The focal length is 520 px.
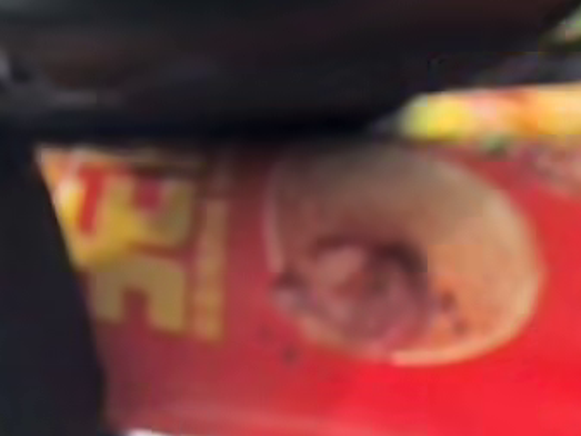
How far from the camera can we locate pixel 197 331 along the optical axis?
0.074 metres

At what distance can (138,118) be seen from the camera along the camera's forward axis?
0.226 ft

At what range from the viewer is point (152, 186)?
7.8cm

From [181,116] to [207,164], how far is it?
0.012 m

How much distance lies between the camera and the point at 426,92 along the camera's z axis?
69 mm

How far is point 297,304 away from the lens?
7.6cm

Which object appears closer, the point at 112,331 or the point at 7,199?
the point at 7,199

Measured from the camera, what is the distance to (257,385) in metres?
0.074

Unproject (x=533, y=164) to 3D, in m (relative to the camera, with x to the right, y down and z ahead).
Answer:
(0.035, -0.008, 0.085)

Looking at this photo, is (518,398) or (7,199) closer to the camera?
(7,199)

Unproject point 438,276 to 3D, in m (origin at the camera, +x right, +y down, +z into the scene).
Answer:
(0.020, 0.008, 0.077)

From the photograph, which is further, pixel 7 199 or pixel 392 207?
pixel 392 207

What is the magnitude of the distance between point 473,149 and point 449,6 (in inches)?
1.45

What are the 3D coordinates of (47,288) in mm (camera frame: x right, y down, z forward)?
(-30, 9, 60)

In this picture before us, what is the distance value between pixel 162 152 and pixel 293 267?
0.027 m

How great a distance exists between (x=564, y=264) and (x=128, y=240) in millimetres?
61

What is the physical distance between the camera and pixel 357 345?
0.075 metres

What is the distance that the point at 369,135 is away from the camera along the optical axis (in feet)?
0.279

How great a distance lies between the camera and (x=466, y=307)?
7.6 centimetres
